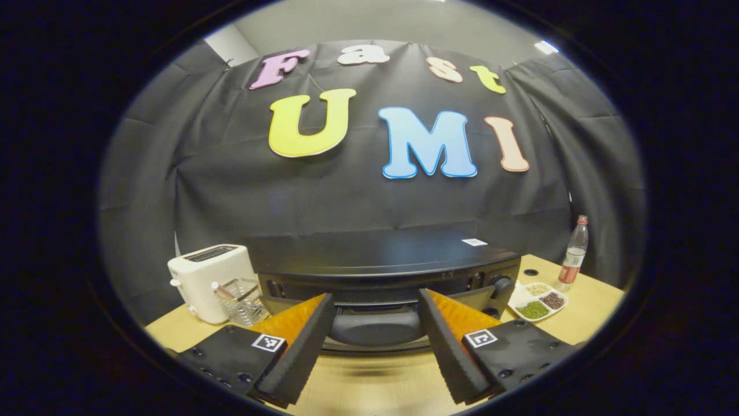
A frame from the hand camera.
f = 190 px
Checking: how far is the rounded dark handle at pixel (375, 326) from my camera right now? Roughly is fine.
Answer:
118 millimetres
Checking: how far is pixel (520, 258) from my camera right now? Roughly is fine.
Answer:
179 millimetres
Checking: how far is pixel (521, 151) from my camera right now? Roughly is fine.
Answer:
598 millimetres
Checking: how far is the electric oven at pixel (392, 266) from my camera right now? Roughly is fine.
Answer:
206 millimetres
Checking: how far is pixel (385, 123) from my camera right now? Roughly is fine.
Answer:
585 millimetres
